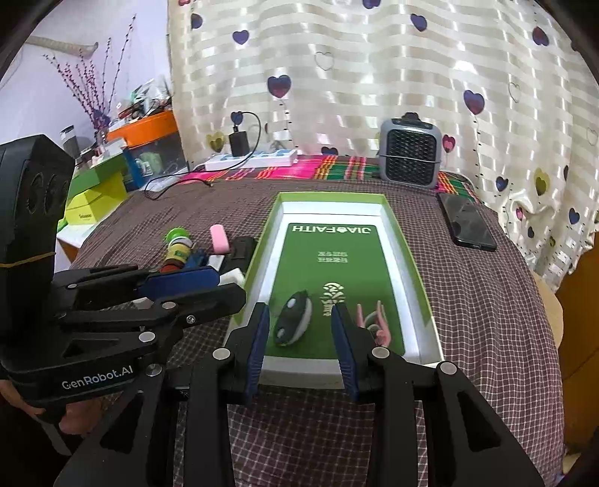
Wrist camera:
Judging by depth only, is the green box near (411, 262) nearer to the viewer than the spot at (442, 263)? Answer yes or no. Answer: yes
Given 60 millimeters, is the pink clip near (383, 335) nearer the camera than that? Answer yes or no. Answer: no
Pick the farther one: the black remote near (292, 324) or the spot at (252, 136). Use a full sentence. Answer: Depth comparison of the black remote near (292, 324) and the spot at (252, 136): the farther is the spot at (252, 136).
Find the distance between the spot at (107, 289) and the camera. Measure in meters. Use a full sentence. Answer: From the viewpoint of this photo, the spot at (107, 289) is 0.11 meters away.
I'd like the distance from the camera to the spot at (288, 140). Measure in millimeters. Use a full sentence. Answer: The spot at (288, 140) is at a depth of 591 millimeters.
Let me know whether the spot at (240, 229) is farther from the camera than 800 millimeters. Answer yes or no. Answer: no
